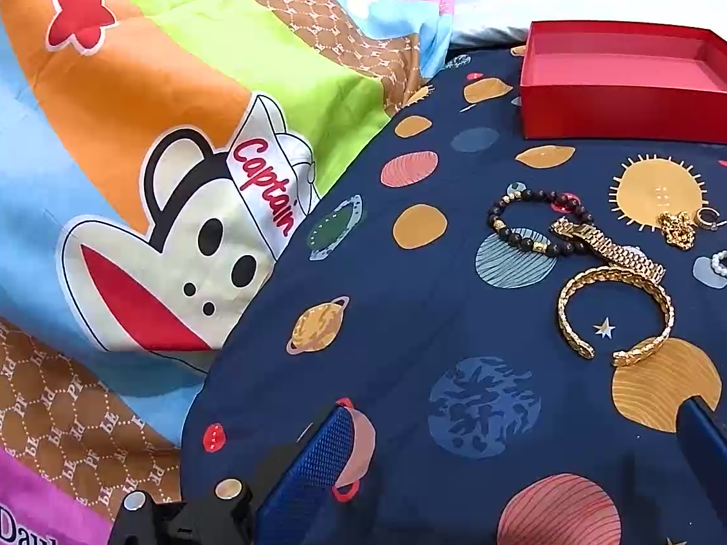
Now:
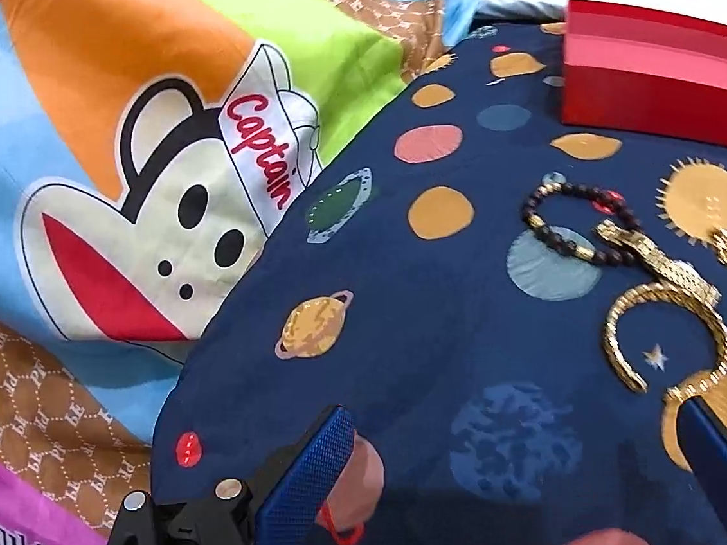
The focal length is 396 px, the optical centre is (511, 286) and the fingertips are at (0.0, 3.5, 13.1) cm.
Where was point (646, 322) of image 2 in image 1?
[596, 299]
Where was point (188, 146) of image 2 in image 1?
[202, 186]
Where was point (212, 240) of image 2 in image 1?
[228, 264]
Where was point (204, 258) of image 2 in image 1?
[223, 280]
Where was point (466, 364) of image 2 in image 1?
[442, 346]
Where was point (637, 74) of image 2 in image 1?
[592, 86]
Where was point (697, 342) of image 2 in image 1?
[643, 313]
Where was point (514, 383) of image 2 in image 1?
[481, 357]
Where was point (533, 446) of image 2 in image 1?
[497, 407]
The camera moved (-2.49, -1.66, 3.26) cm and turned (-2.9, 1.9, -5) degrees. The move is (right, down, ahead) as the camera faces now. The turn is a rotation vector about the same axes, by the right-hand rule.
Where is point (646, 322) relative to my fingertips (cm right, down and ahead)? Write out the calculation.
Same point in image 1: (596, 299)
Lens distortion: too large to triangulate
Depth ≈ 17.5 cm
Right of the camera ≈ 6.3 cm
Down from the camera ≈ 1.6 cm
From the fingertips = (right, down, depth) − fingertips = (6.3, 1.6, 17.5) − (0.0, 3.5, 13.1) = (6.3, -1.9, 4.4) cm
If I closed now, would that point be between the fingertips? no
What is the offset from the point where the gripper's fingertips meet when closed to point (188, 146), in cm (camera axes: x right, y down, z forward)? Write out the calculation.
Same point in image 1: (202, 186)
Lens distortion: too large to triangulate
Depth ≈ 16.5 cm
Right of the camera ≈ -19.2 cm
Down from the camera ≈ -8.4 cm
From the fingertips = (right, down, depth) − fingertips = (-19.2, -8.4, 16.5) − (0.0, 3.5, 13.1) = (-19.2, -11.9, 3.4) cm
If I closed now, would that point be between the fingertips? no
